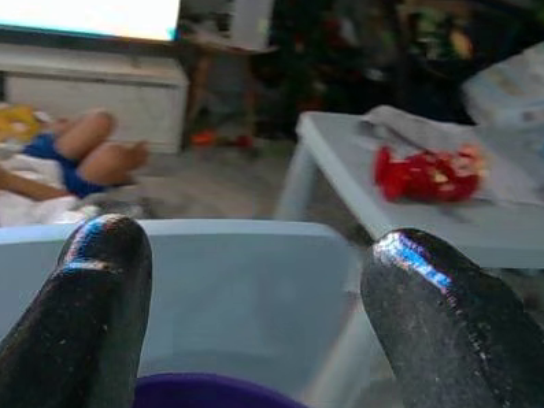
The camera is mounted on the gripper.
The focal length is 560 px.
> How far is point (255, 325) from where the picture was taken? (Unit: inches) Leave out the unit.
20.3
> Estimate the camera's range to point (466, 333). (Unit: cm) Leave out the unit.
7.2
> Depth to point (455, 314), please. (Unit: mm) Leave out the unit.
76
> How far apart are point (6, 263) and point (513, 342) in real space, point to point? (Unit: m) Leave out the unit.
0.398
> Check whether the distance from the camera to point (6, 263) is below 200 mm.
no
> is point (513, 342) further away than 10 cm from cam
no
